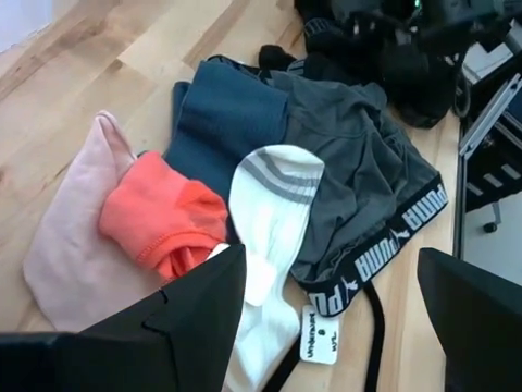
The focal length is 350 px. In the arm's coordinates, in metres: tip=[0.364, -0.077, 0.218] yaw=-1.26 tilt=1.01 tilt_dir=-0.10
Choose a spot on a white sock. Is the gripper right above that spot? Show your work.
White sock: at (271, 218)
Where the gripper would land: (161, 350)
Gap right in the image ≈ 0.065 m
Gap up in the image ≈ 0.113 m
Image right, in the arm's axes = (cos(yaw), sin(yaw)) = (cos(-1.26), sin(-1.26)) = (0.306, -0.952)
Image up, in the arm's axes = (-sin(yaw), cos(yaw)) = (0.952, 0.306)
Move = gap right * image right + gap up * image up = 0.065 * (0.306, -0.952) + 0.113 * (0.952, 0.306) = (0.127, -0.027) m
Target = tip + move = (0.364, -0.077) + (0.127, -0.027) = (0.491, -0.104) m
Length of the move = sqrt(0.127^2 + (-0.027)^2) = 0.130 m
Lined up (within 0.02 m)? 0.130 >= 0.02, so no
